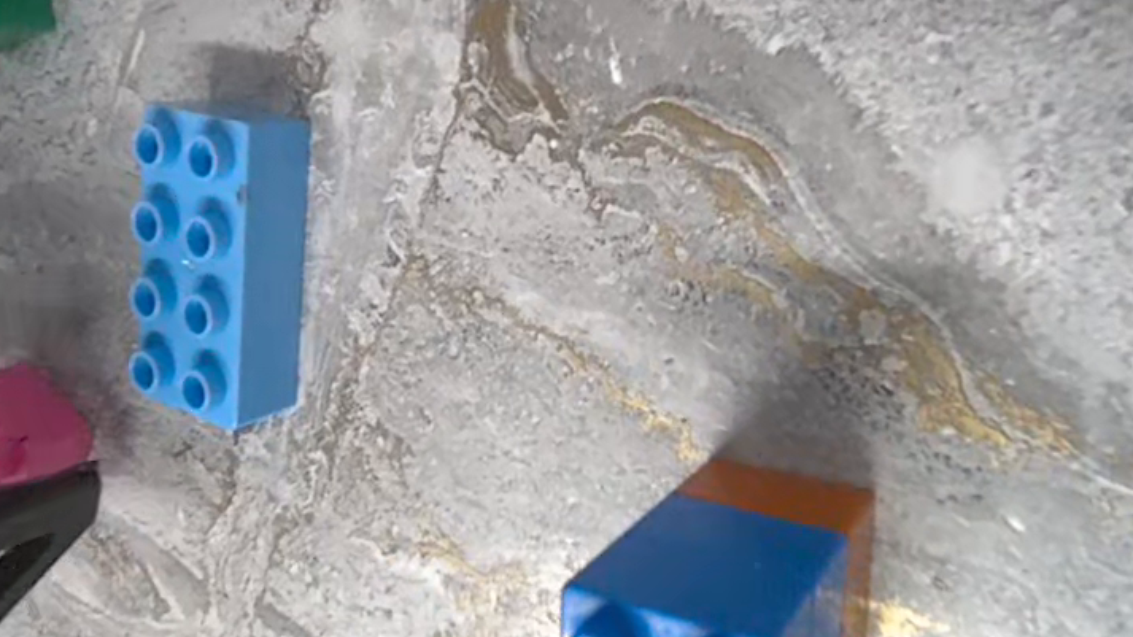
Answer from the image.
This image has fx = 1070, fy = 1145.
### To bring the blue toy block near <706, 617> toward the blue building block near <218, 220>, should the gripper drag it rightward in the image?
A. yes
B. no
B

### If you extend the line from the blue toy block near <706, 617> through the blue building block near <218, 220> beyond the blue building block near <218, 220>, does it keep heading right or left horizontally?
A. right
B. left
B

